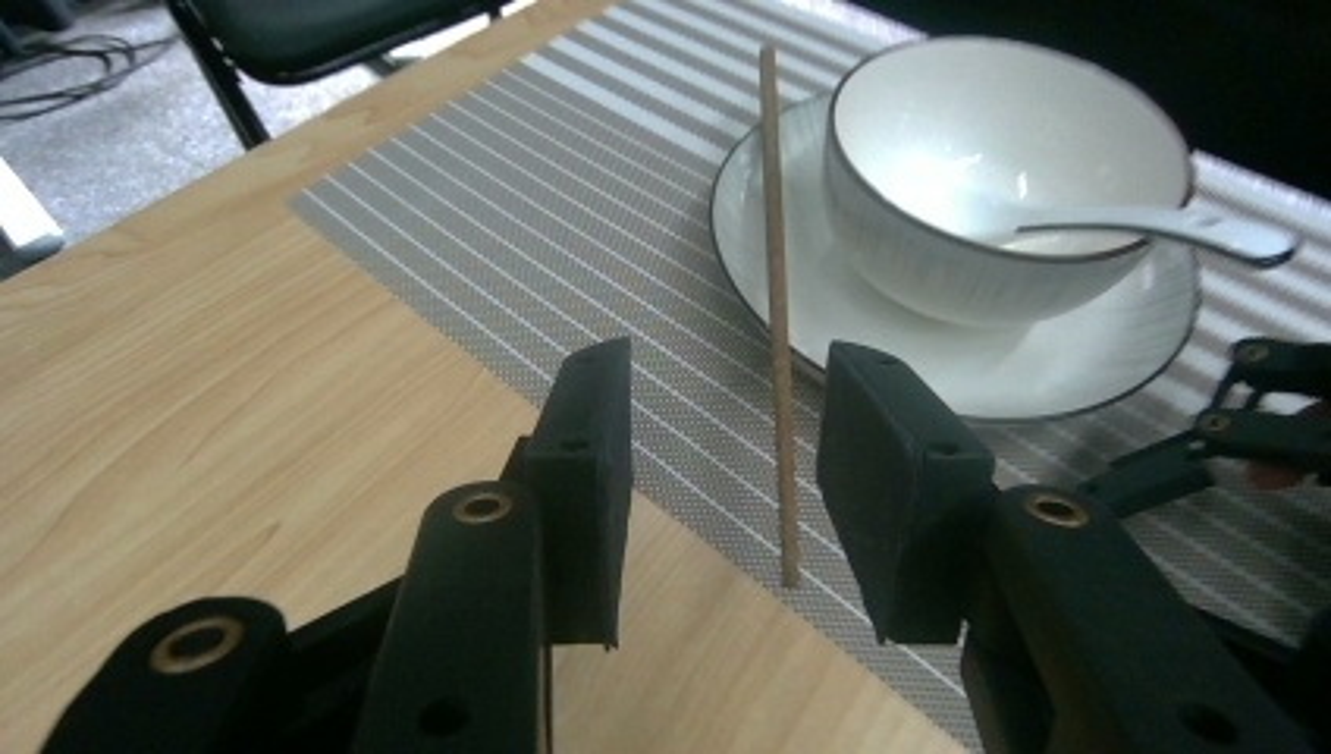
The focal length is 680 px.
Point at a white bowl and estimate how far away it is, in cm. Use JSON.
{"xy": [980, 127], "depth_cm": 25.9}
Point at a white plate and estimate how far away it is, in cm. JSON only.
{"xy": [1065, 366], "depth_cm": 24.5}
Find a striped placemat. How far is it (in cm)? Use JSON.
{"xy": [519, 212], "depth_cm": 31.0}
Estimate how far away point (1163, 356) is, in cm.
22.3
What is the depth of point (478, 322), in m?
0.27
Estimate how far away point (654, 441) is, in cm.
24.1
